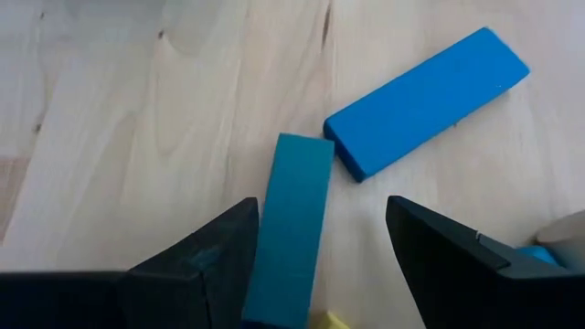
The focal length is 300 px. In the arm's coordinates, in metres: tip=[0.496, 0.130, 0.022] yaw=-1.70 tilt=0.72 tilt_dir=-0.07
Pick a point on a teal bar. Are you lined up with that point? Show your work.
Teal bar: at (292, 232)
Going straight down, the gripper lands at: (319, 219)
Error right in the picture ≈ -0.011 m
Error up in the picture ≈ -0.004 m
Picture right, in the arm's axes = (cos(yaw), sin(yaw)) = (cos(-1.70), sin(-1.70)) = (-0.129, -0.992)
Picture up, in the arm's axes = (-sin(yaw), cos(yaw)) = (0.992, -0.129)
Move = error right × picture right + error up × picture up = -0.011 × (-0.129, -0.992) + (-0.004) × (0.992, -0.129) = (-0.003, 0.011) m
New position = tip + move = (0.496, 0.130) + (-0.003, 0.011) = (0.493, 0.141) m
Length of the move = √((-0.003)² + 0.011²) = 0.011 m
Lined up (within 0.02 m)? 0.011 < 0.02, so yes
